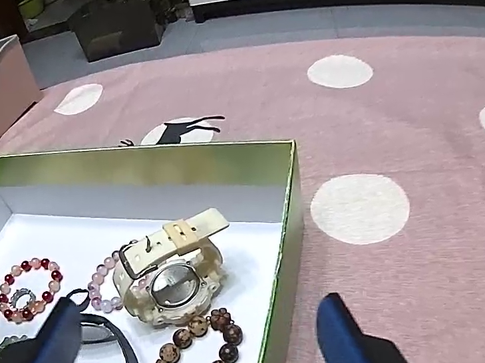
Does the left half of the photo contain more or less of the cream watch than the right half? more
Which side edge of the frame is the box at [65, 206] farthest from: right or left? right
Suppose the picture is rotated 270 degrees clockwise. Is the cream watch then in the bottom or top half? bottom
